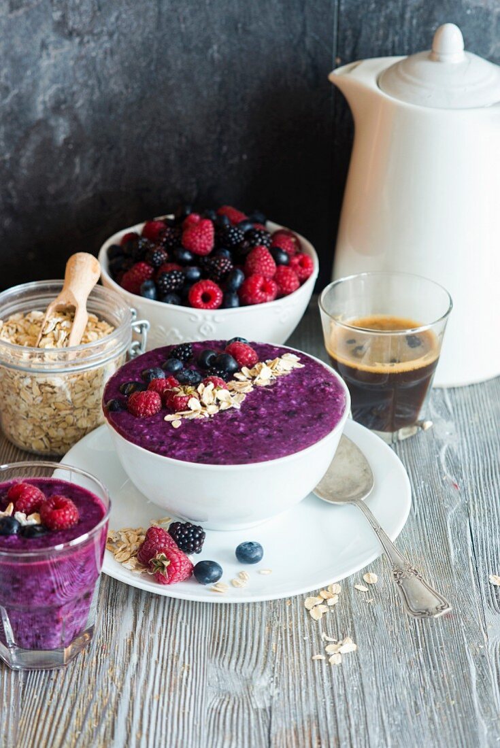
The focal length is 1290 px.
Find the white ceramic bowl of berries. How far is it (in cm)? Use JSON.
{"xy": [213, 276], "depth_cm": 84.7}
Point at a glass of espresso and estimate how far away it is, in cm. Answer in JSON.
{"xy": [386, 345], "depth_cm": 80.6}
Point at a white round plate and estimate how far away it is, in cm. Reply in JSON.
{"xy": [284, 536], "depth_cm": 73.1}
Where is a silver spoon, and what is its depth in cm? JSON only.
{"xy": [354, 491], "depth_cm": 75.2}
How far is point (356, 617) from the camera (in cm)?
69.4
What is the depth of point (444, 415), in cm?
86.0
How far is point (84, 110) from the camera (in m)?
0.89
